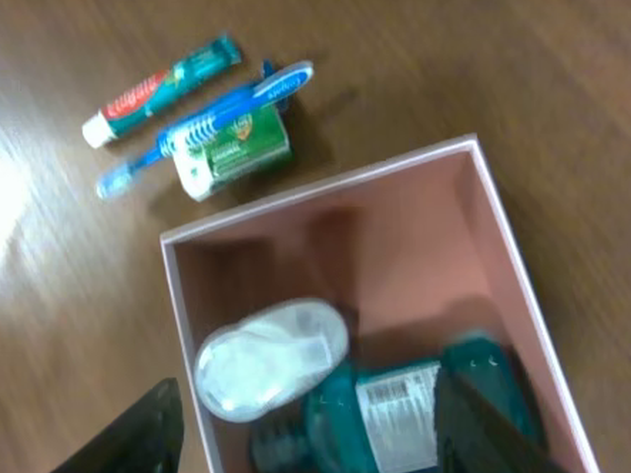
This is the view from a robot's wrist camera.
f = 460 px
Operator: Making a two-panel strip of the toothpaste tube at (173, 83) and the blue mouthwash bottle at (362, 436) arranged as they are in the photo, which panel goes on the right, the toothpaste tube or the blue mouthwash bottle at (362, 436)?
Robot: the blue mouthwash bottle
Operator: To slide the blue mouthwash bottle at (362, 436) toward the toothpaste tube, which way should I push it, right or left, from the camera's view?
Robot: left
